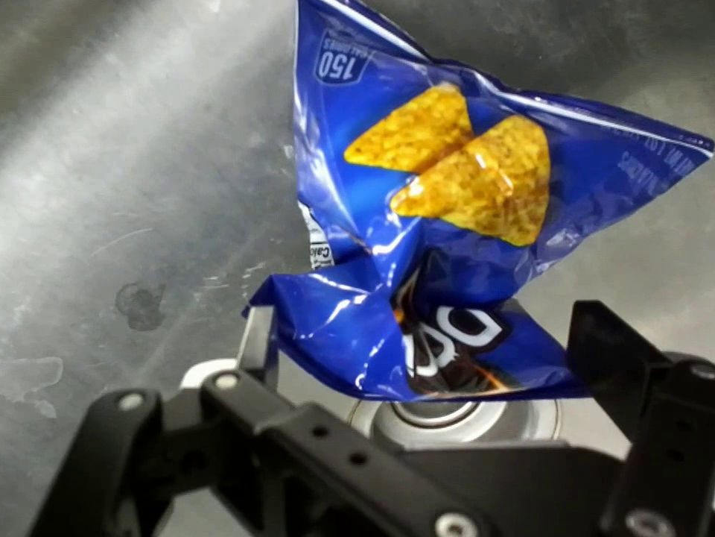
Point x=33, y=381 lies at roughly 23.9 centimeters from the camera.
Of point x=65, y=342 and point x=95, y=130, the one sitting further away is point x=65, y=342.
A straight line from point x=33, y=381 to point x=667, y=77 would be 29.3 centimeters long.
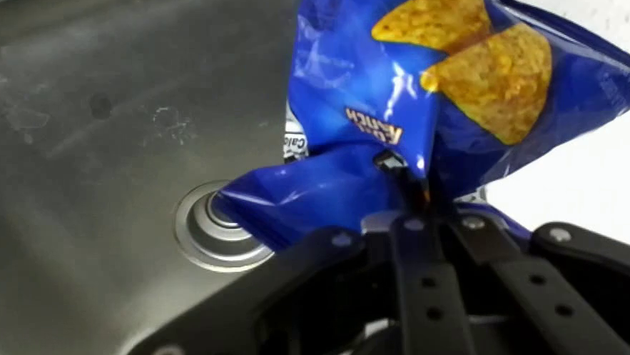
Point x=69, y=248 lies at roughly 52.9 centimeters from the camera.
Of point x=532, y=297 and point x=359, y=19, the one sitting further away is point x=359, y=19.
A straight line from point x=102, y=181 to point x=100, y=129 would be 5.5 centimeters long.
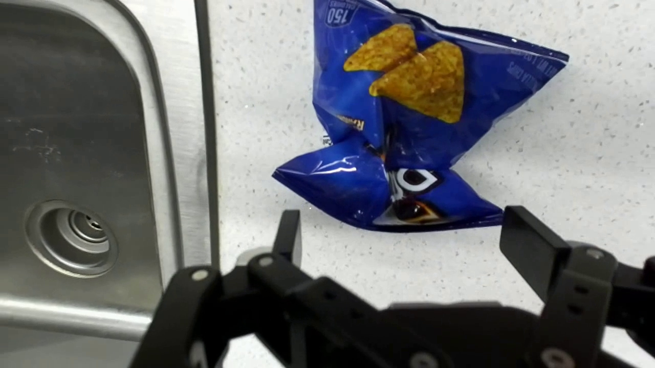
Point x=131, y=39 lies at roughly 22.8 centimeters from the camera.
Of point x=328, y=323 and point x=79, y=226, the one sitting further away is point x=79, y=226.
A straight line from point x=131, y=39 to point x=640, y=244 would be 37.7 centimeters long.
